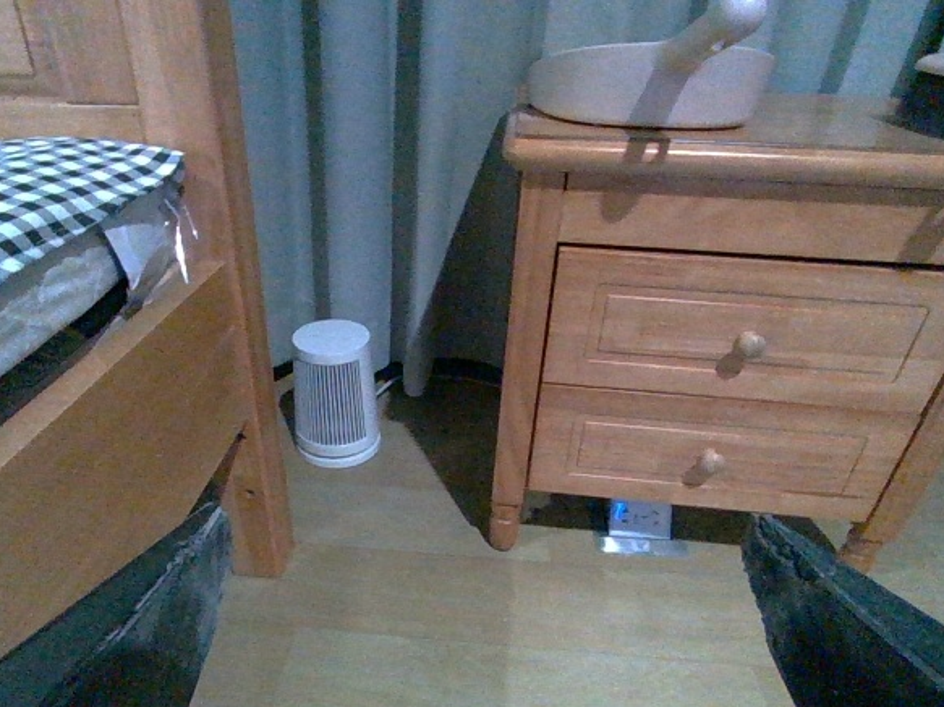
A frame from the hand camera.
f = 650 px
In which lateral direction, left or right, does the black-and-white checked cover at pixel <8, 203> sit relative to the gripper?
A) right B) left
B) left
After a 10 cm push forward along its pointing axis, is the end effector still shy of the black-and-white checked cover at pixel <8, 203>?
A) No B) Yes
B) Yes
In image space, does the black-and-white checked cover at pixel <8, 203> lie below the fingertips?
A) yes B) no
B) no
